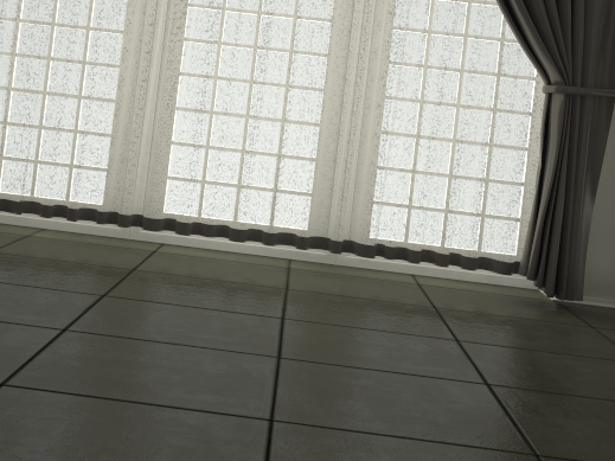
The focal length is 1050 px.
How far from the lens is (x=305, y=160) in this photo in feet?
15.7

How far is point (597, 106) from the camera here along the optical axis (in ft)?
15.1

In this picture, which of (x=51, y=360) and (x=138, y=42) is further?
(x=138, y=42)

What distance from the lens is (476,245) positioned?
4730mm

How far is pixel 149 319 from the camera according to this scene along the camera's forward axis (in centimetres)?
331

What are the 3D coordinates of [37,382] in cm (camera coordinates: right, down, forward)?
(-62, 35, 246)

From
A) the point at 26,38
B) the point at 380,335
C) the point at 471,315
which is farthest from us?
the point at 26,38

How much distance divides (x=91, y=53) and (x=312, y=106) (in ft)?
3.38

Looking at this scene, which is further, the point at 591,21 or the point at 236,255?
the point at 236,255

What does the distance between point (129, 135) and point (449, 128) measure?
1.46 metres

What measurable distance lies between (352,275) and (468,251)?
1.74 ft

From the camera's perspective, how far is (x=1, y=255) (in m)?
4.15

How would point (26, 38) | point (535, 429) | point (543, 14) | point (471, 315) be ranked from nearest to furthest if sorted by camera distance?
1. point (535, 429)
2. point (471, 315)
3. point (543, 14)
4. point (26, 38)

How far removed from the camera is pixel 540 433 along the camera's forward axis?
8.54ft

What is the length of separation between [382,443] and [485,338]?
56.8 inches

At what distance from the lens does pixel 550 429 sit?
8.67 ft

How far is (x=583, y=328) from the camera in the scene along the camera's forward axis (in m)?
4.17

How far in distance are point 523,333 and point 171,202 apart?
1736mm

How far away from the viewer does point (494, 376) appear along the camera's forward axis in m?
3.14

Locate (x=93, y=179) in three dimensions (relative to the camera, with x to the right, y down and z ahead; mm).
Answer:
(-987, -232, 4792)

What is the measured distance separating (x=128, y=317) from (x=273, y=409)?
0.95m

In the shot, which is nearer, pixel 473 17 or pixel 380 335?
pixel 380 335

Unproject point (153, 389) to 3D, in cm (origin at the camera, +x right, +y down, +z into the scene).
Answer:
(-36, 37, 253)
